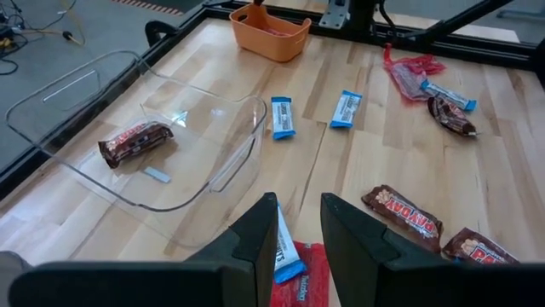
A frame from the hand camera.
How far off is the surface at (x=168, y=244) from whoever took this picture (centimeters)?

Approx. 31.2 centimeters.

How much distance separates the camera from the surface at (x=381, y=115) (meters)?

Approx. 0.455 meters.

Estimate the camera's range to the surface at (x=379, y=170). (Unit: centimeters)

Approx. 38.2 centimeters.

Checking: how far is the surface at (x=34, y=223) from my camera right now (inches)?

Approx. 12.9 inches.

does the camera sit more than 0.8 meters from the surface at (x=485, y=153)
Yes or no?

No.

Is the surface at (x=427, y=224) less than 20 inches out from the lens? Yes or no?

Yes.

